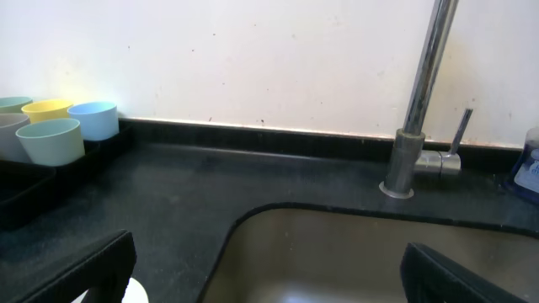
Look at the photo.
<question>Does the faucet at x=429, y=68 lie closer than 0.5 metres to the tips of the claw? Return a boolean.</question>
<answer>true</answer>
